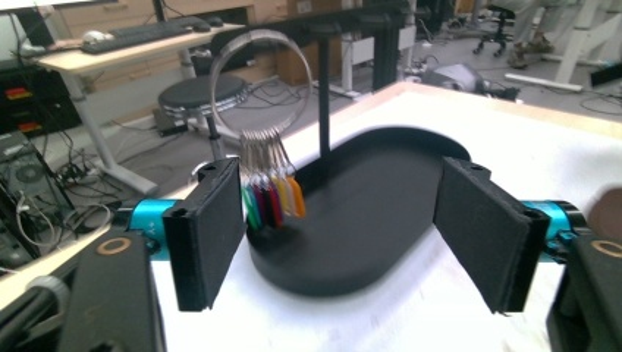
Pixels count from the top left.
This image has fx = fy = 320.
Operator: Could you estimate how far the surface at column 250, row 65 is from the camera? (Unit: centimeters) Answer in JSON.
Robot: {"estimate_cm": 258.6}
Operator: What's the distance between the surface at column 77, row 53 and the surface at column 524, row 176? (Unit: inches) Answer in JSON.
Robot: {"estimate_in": 58.7}
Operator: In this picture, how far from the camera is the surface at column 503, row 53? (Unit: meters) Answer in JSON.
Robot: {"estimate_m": 2.974}
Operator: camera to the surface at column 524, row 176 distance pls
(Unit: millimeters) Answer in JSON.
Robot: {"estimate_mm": 388}
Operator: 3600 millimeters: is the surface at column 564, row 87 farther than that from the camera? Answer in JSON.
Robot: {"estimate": false}
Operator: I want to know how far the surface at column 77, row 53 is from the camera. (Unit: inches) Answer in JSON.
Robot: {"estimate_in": 47.5}
